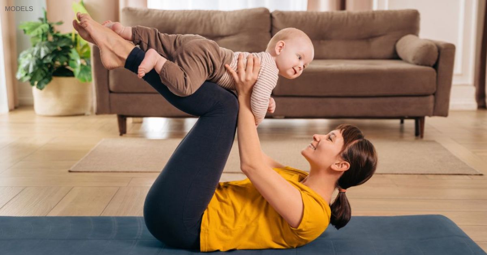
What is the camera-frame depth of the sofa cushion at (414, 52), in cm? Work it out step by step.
Edge pixels: (395, 43), (438, 57)
True size parallel to the image plane ~ 30.9 cm
Size in pixels = sqrt((438 - 395)**2 + (57 - 43)**2) = 45 px
Focal length ~ 540 px
Distance = focal length * true size / size in pixels = 540 * 30.9 / 45 = 370.8 cm
